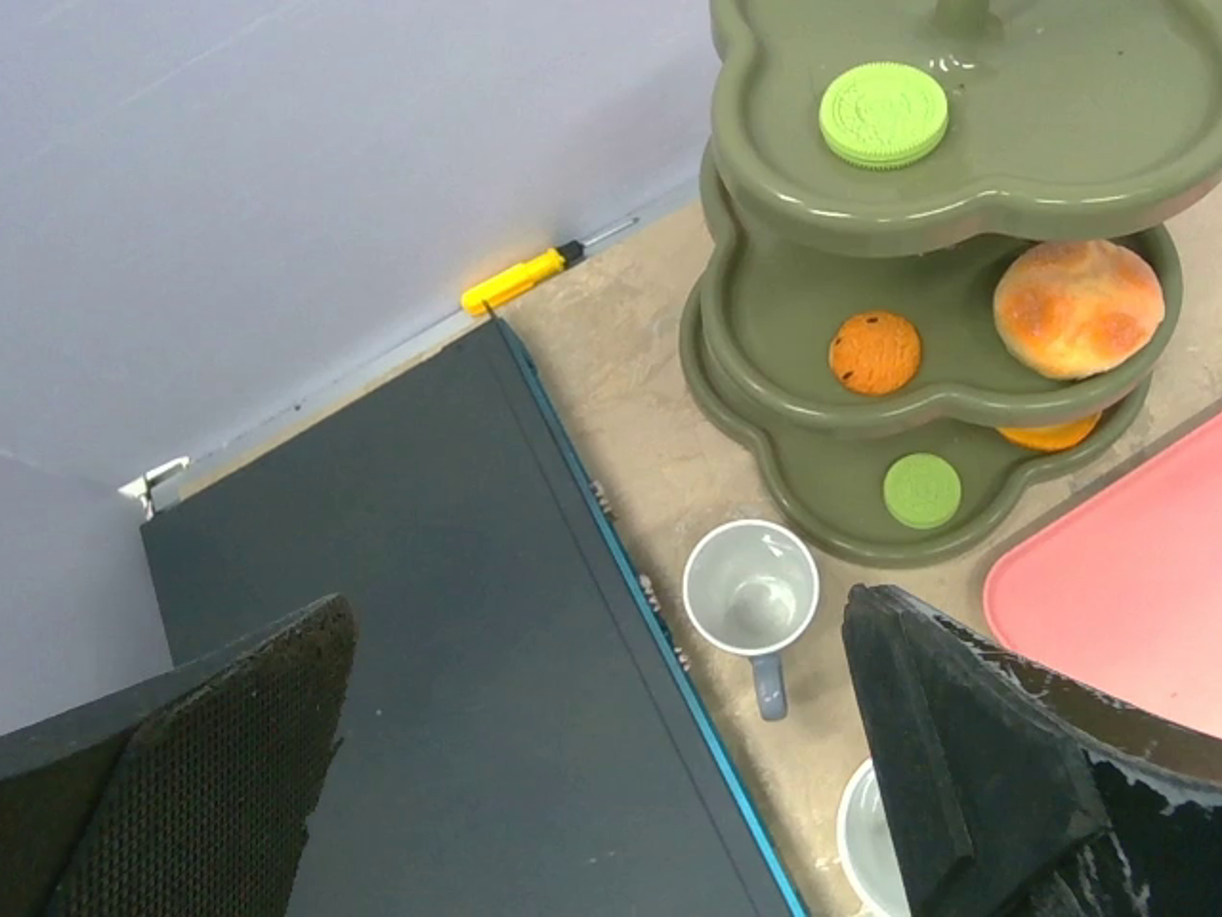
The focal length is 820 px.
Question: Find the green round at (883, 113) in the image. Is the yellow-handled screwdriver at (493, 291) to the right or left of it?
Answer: left

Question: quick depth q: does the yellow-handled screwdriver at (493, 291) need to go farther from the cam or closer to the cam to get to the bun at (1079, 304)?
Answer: closer

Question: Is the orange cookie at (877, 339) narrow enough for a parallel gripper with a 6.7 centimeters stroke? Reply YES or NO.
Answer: YES

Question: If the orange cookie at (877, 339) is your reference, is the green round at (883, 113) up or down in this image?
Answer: up

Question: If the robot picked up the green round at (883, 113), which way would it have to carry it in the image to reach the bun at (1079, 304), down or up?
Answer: down

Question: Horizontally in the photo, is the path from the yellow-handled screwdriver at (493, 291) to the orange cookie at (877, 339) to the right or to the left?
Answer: right

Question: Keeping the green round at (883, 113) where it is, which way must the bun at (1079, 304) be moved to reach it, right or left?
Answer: left

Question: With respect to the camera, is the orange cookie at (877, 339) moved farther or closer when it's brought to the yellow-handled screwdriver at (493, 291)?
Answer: farther

